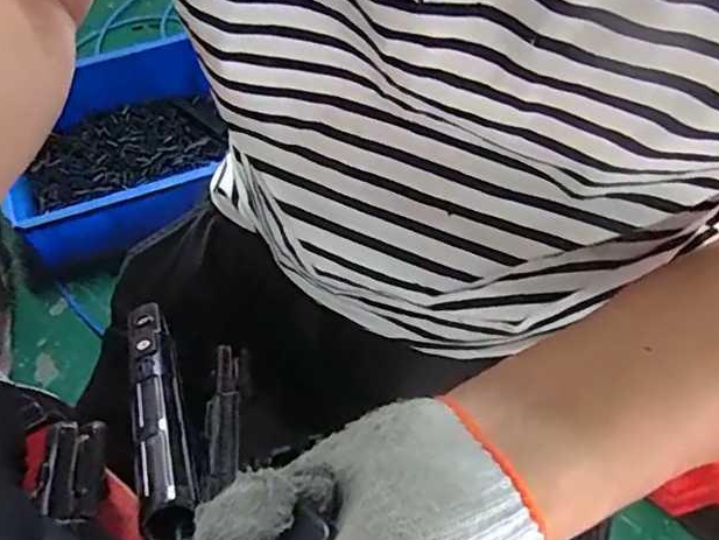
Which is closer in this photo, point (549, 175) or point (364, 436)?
point (364, 436)

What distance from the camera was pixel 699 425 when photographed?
10.01 inches

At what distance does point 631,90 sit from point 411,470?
159 mm

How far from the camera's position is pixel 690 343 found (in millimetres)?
269

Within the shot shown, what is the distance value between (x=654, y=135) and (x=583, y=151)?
0.096 ft

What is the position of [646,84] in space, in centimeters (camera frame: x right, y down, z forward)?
(10.4, -6.8, 24.2)

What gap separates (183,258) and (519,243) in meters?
0.27

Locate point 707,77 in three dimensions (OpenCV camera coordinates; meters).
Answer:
(0.119, -0.066, 0.228)

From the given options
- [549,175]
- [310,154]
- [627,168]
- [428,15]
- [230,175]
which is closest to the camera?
[428,15]

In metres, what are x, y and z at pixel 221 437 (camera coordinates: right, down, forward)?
(-0.075, 0.090, 0.362)

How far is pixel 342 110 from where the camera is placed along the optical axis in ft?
1.06

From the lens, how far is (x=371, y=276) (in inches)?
14.11

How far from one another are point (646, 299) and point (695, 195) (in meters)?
0.05

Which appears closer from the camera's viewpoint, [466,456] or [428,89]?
[466,456]

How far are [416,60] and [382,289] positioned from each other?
13.4 cm

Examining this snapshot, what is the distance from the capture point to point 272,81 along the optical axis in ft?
1.03

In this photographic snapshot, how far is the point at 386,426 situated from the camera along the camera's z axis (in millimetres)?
238

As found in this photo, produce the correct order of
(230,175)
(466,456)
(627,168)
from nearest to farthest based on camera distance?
(466,456)
(627,168)
(230,175)

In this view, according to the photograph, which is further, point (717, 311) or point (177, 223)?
point (177, 223)

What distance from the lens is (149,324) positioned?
457 millimetres

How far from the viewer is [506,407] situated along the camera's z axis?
0.24 metres

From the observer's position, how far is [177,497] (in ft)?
1.07
